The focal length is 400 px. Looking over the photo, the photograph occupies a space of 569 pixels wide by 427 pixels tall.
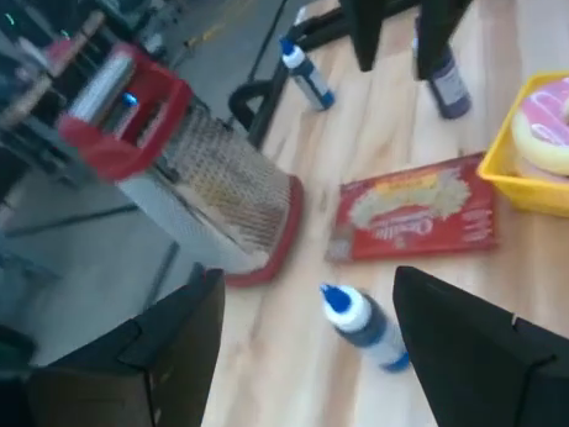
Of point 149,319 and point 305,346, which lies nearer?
point 149,319

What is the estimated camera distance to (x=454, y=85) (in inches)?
16.23

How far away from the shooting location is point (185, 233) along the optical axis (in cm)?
41.6

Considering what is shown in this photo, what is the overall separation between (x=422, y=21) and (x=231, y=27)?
4191mm

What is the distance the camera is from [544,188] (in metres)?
0.281

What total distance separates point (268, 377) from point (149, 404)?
1.149ft

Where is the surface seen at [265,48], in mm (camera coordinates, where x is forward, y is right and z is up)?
(3161, -146, 1305)

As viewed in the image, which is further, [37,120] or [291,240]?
[37,120]

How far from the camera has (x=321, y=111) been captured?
0.601 metres

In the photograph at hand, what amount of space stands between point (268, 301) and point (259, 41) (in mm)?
3270

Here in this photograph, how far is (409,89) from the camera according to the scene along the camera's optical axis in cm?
51.5

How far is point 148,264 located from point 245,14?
2.892 metres

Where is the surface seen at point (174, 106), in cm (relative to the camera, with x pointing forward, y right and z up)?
(36.5, -10.1, 9.8)

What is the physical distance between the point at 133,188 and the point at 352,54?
436 millimetres

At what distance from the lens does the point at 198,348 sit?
3.12 inches

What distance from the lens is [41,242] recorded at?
3478 millimetres

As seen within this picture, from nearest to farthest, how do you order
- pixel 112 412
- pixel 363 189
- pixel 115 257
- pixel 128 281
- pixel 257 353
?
pixel 112 412 < pixel 257 353 < pixel 363 189 < pixel 128 281 < pixel 115 257

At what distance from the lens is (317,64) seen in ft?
2.272

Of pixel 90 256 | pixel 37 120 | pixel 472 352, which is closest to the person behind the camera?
pixel 472 352

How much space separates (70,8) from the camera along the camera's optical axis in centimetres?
398.9

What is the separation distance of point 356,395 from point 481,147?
0.266 meters

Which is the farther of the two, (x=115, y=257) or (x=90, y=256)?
(x=90, y=256)

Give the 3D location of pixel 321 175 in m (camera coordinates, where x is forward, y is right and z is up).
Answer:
(0.514, 0.047, 0.048)
